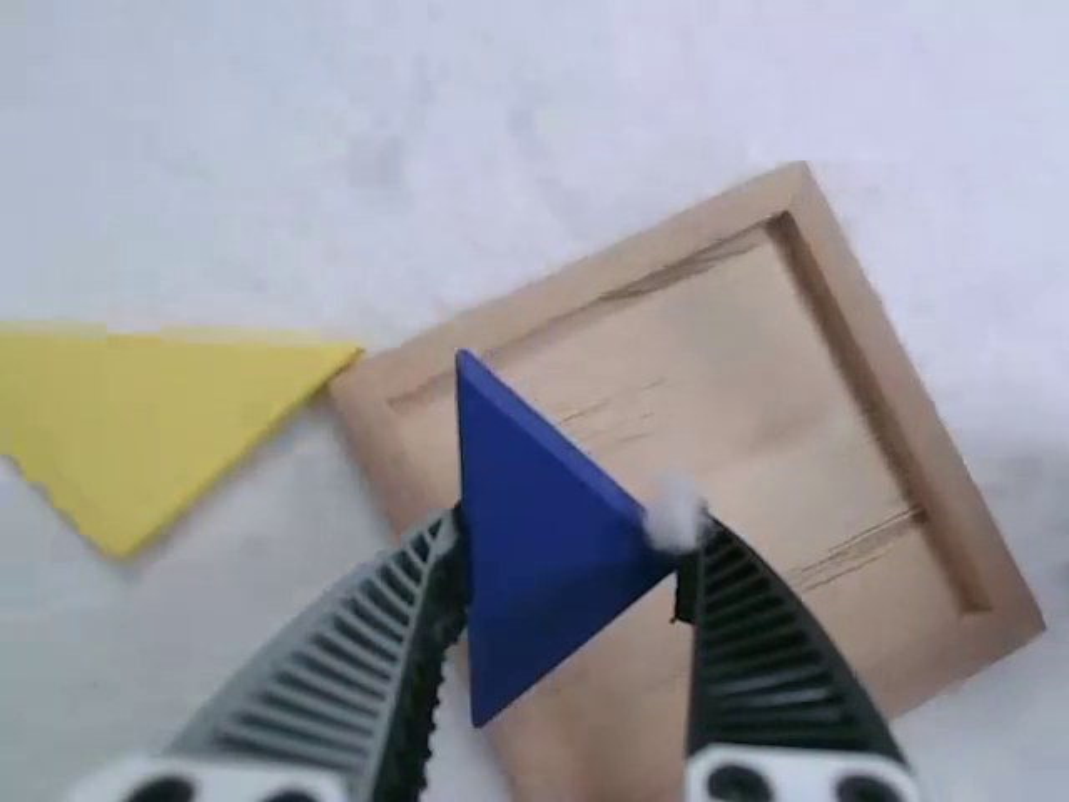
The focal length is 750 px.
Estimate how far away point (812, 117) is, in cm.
18.9
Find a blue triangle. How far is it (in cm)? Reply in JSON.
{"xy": [543, 535], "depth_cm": 11.4}
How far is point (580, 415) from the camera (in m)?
0.18
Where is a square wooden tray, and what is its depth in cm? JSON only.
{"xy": [869, 420], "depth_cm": 18.0}
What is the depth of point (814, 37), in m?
0.19
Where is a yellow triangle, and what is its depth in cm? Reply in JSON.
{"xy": [152, 426], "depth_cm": 16.1}
